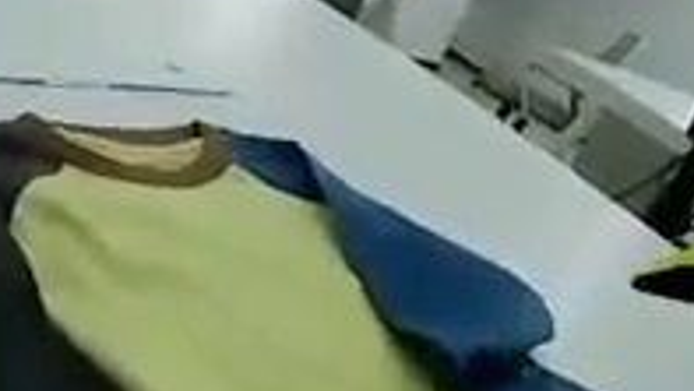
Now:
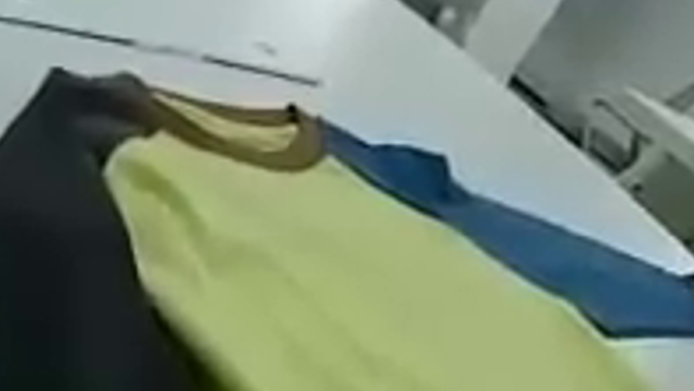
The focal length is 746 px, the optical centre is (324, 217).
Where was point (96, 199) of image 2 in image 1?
[3, 241]
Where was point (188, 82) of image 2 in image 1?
[95, 113]
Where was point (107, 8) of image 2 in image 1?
[17, 51]
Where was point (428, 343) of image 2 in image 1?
[337, 331]
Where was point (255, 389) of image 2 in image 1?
out of view
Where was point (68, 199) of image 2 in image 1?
out of view
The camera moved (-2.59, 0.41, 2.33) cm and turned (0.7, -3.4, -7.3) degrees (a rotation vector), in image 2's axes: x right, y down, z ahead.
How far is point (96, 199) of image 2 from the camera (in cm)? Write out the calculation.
Match in image 1: (3, 241)
Lens distortion: too large to triangulate
Estimated depth ≈ 24.0 cm
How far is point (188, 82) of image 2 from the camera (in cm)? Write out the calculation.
Match in image 1: (95, 113)
Lens distortion: too large to triangulate
Estimated depth ≈ 43.6 cm
